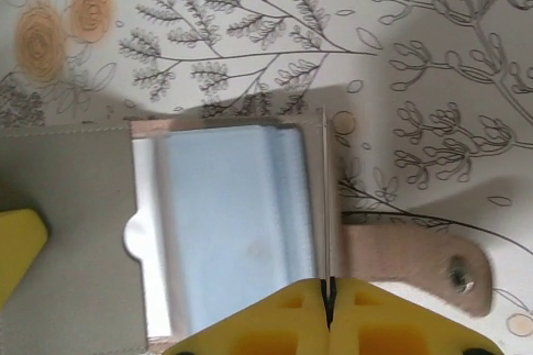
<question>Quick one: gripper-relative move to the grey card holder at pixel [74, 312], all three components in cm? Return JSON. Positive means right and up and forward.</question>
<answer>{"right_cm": -10.7, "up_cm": -7.3, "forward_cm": 6.4}</answer>
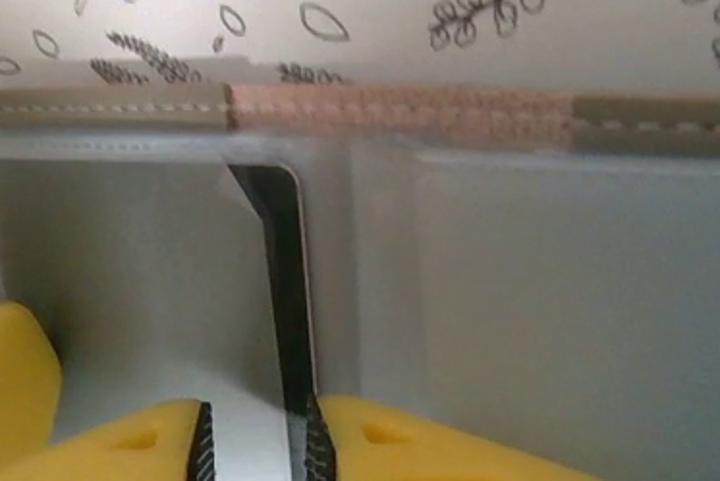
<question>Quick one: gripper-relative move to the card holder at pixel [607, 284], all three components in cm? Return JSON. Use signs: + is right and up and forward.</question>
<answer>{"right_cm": 3.6, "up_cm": 2.5, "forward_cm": -0.4}</answer>
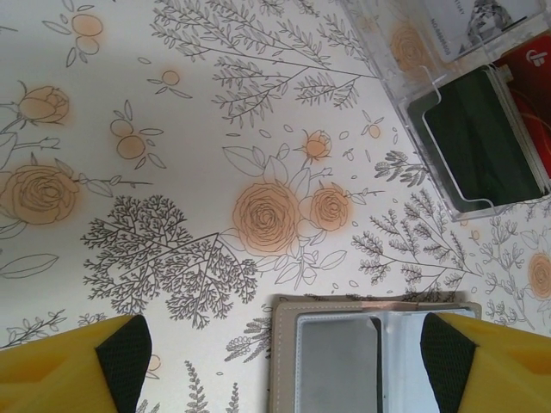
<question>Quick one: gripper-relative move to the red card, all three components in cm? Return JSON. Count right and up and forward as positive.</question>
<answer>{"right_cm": 14.6, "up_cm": 6.4, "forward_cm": 14.5}</answer>
